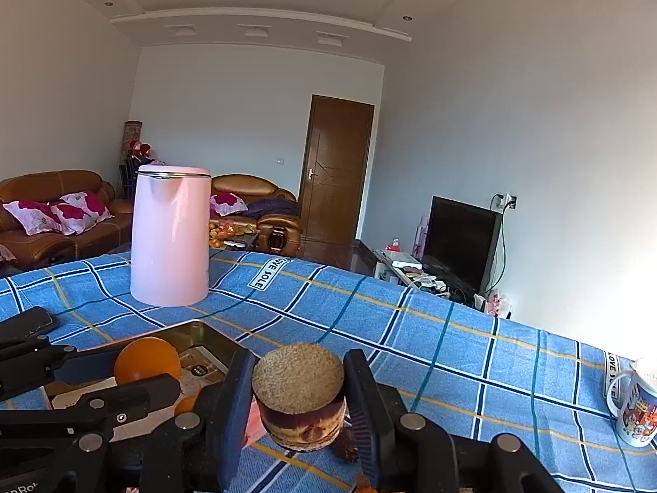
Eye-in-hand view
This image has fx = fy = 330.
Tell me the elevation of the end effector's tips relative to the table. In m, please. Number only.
0.146

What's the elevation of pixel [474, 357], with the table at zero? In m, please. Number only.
0.016

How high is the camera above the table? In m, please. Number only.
0.221

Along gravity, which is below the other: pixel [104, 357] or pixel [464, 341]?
pixel [464, 341]

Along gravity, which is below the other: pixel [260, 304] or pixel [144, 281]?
pixel [260, 304]

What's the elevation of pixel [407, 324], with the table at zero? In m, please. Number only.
0.028

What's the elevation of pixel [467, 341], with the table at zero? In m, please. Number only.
0.028

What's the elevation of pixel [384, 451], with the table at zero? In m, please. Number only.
0.164

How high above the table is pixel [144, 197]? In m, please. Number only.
0.161

